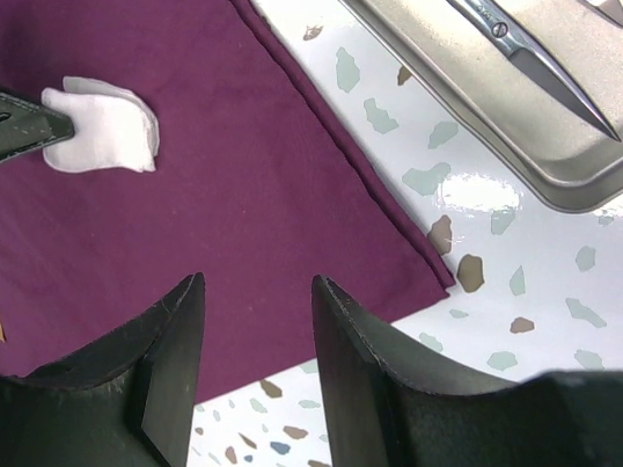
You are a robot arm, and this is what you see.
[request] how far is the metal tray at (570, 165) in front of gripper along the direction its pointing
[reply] 5.4 centimeters
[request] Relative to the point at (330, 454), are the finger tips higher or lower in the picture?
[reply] Higher
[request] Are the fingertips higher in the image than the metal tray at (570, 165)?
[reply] No
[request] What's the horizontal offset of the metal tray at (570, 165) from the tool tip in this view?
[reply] Right by 12.5 centimeters
